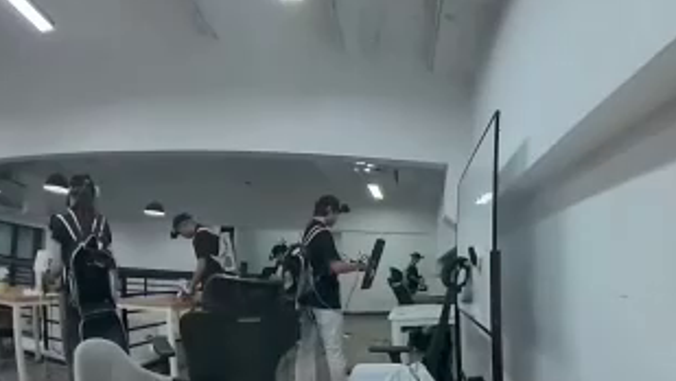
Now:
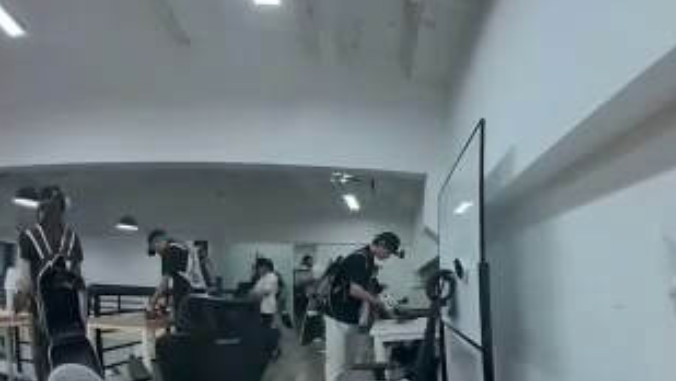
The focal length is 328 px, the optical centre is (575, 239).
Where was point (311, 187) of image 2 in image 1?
[336, 176]
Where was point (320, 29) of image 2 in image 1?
[343, 22]
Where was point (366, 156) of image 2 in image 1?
[389, 146]
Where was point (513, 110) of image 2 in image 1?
[527, 102]
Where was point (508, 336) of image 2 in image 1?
[518, 323]
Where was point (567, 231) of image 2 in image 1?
[577, 221]
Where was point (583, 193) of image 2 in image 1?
[593, 184]
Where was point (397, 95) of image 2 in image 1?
[419, 87]
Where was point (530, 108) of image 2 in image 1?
[543, 100]
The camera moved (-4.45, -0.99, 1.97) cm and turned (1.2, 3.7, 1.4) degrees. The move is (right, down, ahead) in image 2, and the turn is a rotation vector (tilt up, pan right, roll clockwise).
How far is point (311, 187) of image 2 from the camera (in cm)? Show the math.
Match in image 1: (336, 176)
Lens distortion: too large to triangulate
Depth ~ 433.9 cm
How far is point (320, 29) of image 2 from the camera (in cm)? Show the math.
Match in image 1: (343, 22)
Lens distortion: too large to triangulate
Depth ~ 220.3 cm
